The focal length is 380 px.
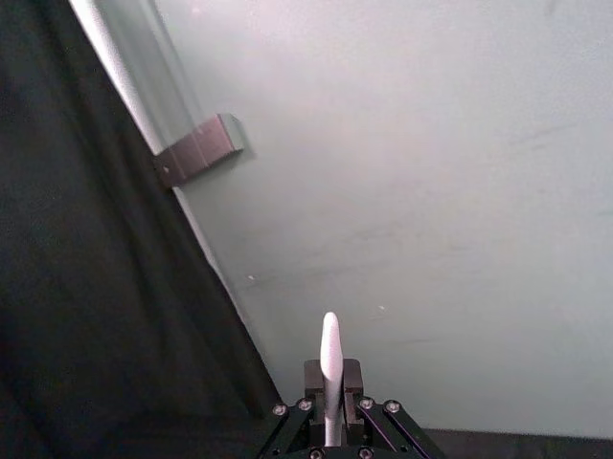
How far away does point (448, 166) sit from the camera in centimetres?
65.2

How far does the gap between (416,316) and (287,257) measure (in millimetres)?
314

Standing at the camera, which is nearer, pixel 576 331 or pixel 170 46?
pixel 576 331

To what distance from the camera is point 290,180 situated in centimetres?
81.4

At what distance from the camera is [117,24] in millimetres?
894

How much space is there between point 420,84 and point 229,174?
1.536ft

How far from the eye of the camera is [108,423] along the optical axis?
868 mm

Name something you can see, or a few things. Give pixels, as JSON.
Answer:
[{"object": "handle", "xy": [331, 369]}]

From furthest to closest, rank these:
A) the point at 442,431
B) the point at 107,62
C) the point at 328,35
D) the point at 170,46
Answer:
the point at 107,62, the point at 170,46, the point at 328,35, the point at 442,431

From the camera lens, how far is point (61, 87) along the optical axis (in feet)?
2.85

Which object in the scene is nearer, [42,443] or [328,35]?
[328,35]

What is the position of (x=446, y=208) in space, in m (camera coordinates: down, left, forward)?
(-0.038, -0.253, 0.677)

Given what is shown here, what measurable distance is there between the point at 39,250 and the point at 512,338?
0.98 m

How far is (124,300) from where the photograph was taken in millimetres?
909

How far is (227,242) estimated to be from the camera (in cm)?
97.1

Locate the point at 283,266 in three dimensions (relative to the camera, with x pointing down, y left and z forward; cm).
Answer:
(8.7, 5.3, 90.4)

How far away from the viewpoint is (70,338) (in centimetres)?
83.2

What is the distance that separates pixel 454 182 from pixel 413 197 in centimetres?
7.8
